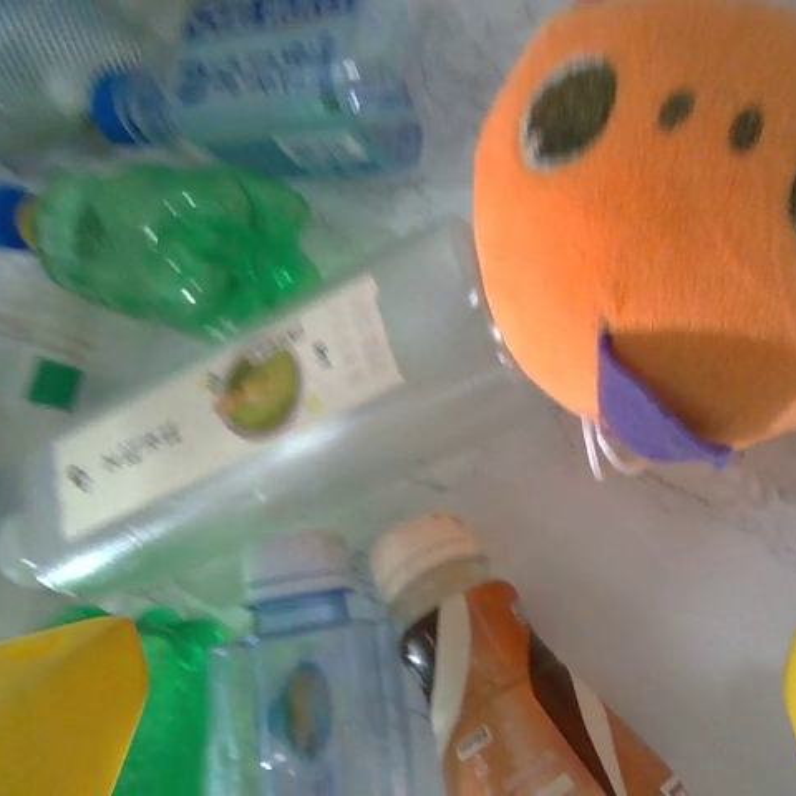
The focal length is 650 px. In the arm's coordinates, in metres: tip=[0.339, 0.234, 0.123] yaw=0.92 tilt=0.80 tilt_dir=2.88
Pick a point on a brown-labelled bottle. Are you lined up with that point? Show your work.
Brown-labelled bottle: at (503, 713)
Where the gripper would land if it went straight down: (604, 627)
Error right in the picture ≈ -0.017 m
Error up in the picture ≈ -0.018 m
Picture right, in the arm's axes = (cos(yaw), sin(yaw)) = (cos(0.92), sin(0.92)) = (0.606, 0.796)
Picture up, in the arm's axes = (-sin(yaw), cos(yaw)) = (-0.796, 0.606)
Move = error right × picture right + error up × picture up = -0.017 × (0.606, 0.796) + (-0.018) × (-0.796, 0.606) = (0.004, -0.024) m
Goal = tip + move = (0.339, 0.234) + (0.004, -0.024) = (0.343, 0.210) m
Distance to move = √(0.004² + (-0.024)²) = 0.024 m
Lined up (within 0.02 m)? 0.024 ≥ 0.02, so no
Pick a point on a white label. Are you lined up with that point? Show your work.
White label: at (229, 441)
Where the gripper would land if it went straight down: (604, 627)
Error right in the picture ≈ -0.092 m
Error up in the picture ≈ 0.051 m
Picture right, in the arm's axes = (cos(yaw), sin(yaw)) = (cos(0.92), sin(0.92)) = (0.606, 0.796)
Picture up, in the arm's axes = (-sin(yaw), cos(yaw)) = (-0.796, 0.606)
Move = error right × picture right + error up × picture up = -0.092 × (0.606, 0.796) + 0.051 × (-0.796, 0.606) = (-0.096, -0.042) m
Goal = tip + move = (0.339, 0.234) + (-0.096, -0.042) = (0.243, 0.192) m
Distance to move = √((-0.096)² + (-0.042)²) = 0.105 m
Lined up (within 0.02 m)? 0.105 ≥ 0.02, so no
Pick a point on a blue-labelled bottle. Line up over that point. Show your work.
Blue-labelled bottle: at (304, 705)
Where the gripper would land if it went straight down: (604, 627)
Error right in the picture ≈ -0.073 m
Error up in the picture ≈ -0.019 m
Picture right, in the arm's axes = (cos(yaw), sin(yaw)) = (cos(0.92), sin(0.92)) = (0.606, 0.796)
Picture up, in the arm's axes = (-sin(yaw), cos(yaw)) = (-0.796, 0.606)
Move = error right × picture right + error up × picture up = -0.073 × (0.606, 0.796) + (-0.019) × (-0.796, 0.606) = (-0.029, -0.070) m
Goal = tip + move = (0.339, 0.234) + (-0.029, -0.070) = (0.310, 0.164) m
Distance to move = √((-0.029)² + (-0.070)²) = 0.076 m
Already lined up (within 0.02 m)? 0.076 ≥ 0.02, so no
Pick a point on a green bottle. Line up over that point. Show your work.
Green bottle: at (163, 249)
Where the gripper would land if it went straight down: (604, 627)
Error right in the picture ≈ -0.128 m
Error up in the picture ≈ 0.120 m
Picture right, in the arm's axes = (cos(yaw), sin(yaw)) = (cos(0.92), sin(0.92)) = (0.606, 0.796)
Picture up, in the arm's axes = (-sin(yaw), cos(yaw)) = (-0.796, 0.606)
Move = error right × picture right + error up × picture up = -0.128 × (0.606, 0.796) + 0.120 × (-0.796, 0.606) = (-0.173, -0.029) m
Goal = tip + move = (0.339, 0.234) + (-0.173, -0.029) = (0.166, 0.205) m
Distance to move = √((-0.173)² + (-0.029)²) = 0.175 m
Already lined up (within 0.02 m)? 0.175 ≥ 0.02, so no
